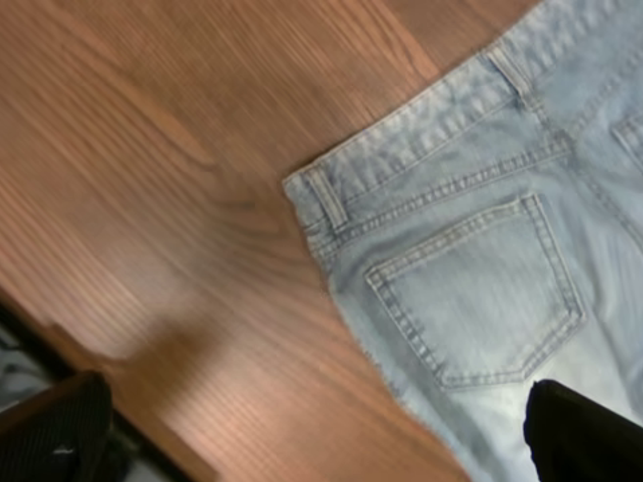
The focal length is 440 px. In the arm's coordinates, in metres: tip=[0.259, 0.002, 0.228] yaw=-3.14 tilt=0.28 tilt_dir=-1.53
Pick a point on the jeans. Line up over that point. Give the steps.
Jeans: pixel (524, 219)
Spot straight below the gripper: (323, 232)
Offset right in the picture ≈ 0.148 m
Offset up in the picture ≈ 0.012 m
Picture right, in the arm's axes = (cos(yaw), sin(yaw)) = (cos(-3.14), sin(-3.14)) = (-1.000, -0.002)
Picture up, in the arm's axes = (-sin(yaw), cos(yaw)) = (0.002, -1.000)
Move = offset right × picture right + offset up × picture up = 0.148 × (-1.000, -0.002) + 0.012 × (0.002, -1.000) = (-0.148, -0.012) m
New position = tip + move = (0.259, 0.002) + (-0.148, -0.012) = (0.111, -0.010) m
Length of the move = √((-0.148)² + (-0.012)²) = 0.148 m
Lined up already (within 0.02 m)? 0.148 ≥ 0.02, so no
